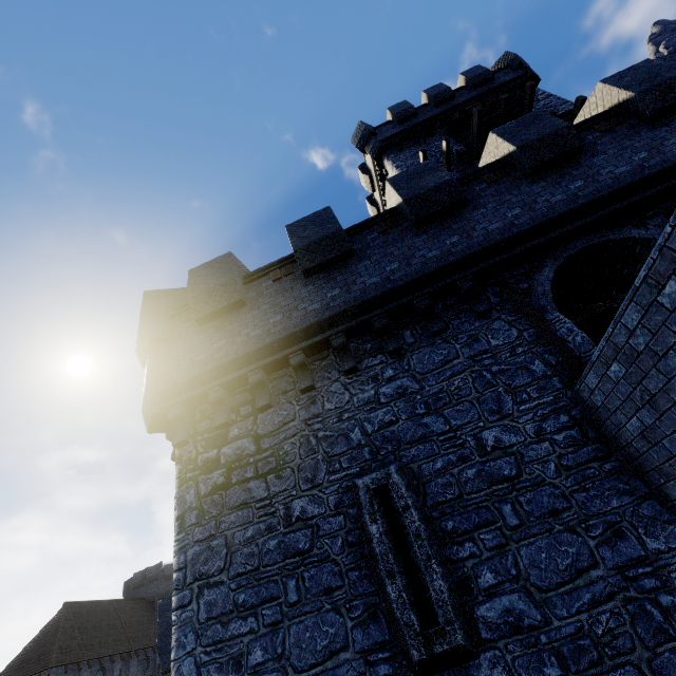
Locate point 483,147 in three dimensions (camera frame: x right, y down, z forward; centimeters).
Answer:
(726, -954, 1691)

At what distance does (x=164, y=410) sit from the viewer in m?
7.62

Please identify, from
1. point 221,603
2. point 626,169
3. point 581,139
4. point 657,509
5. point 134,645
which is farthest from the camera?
point 134,645

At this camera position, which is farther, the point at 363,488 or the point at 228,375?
the point at 228,375

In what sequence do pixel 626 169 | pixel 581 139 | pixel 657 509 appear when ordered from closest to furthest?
pixel 657 509 → pixel 626 169 → pixel 581 139

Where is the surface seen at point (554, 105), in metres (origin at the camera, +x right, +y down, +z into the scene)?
(11.76, -12.68, 18.41)

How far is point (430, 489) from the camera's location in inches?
215

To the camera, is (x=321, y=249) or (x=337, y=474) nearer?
(x=337, y=474)

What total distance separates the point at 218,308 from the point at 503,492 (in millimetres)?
7156

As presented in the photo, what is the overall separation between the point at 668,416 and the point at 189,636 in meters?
7.30

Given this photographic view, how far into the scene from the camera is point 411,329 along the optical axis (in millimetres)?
7340

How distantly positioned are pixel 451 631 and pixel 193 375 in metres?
6.50

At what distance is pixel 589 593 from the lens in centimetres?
428

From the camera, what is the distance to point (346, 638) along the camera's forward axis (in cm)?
473

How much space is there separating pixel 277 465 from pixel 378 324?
348 cm

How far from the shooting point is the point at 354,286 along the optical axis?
7895mm

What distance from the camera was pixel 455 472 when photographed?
18.1 ft

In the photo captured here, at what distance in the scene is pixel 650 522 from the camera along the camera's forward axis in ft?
14.7

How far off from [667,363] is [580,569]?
2916 millimetres

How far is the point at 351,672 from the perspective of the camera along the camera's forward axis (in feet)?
14.8

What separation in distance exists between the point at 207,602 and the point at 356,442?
3.51m

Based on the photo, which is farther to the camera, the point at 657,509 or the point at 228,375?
the point at 228,375

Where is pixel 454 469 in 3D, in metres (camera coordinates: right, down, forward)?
(1.91, 2.15, 5.54)
